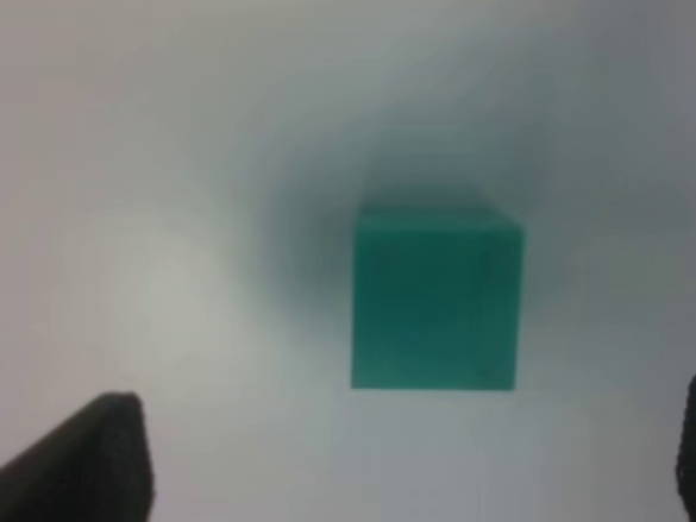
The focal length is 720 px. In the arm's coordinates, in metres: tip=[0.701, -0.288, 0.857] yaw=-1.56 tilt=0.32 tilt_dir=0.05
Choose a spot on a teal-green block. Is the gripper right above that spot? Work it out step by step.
Teal-green block: at (437, 299)
Where the gripper would land: (384, 314)
Error right in the picture: about 0.012 m
Error up in the picture: about 0.011 m
Picture right, in the arm's axes = (cos(yaw), sin(yaw)) = (cos(-1.56), sin(-1.56)) = (0.011, -1.000)
Picture up, in the arm's axes = (-sin(yaw), cos(yaw)) = (1.000, 0.011)
Move = error right * picture right + error up * picture up = 0.012 * (0.011, -1.000) + 0.011 * (1.000, 0.011) = (0.011, -0.012) m
Goal = tip + move = (0.701, -0.288) + (0.011, -0.012) = (0.712, -0.300) m
Length of the move = sqrt(0.011^2 + (-0.012)^2) = 0.016 m
Lined up (within 0.02 m)? 0.016 < 0.02, so yes
